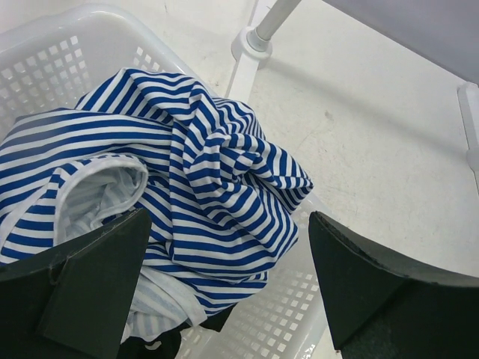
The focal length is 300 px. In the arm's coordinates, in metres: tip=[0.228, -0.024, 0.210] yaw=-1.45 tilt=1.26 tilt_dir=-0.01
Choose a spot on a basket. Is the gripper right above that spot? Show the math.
Basket: at (44, 66)
Where the gripper would land: (198, 233)
Gap right in the picture ≈ -0.131 m
Gap up in the picture ≈ 0.143 m
Picture right, in the arm's axes = (cos(yaw), sin(yaw)) = (cos(-1.45), sin(-1.45)) = (0.121, -0.993)
Picture up, in the arm's axes = (-sin(yaw), cos(yaw)) = (0.993, 0.121)
Move = gap right * picture right + gap up * picture up = -0.131 * (0.121, -0.993) + 0.143 * (0.993, 0.121) = (0.126, 0.147) m
New position = tip + move = (0.228, -0.024) + (0.126, 0.147) = (0.354, 0.123) m
Distance to move = sqrt(0.126^2 + 0.147^2) = 0.194 m
Lined up (within 0.02 m)? 0.194 >= 0.02, so no
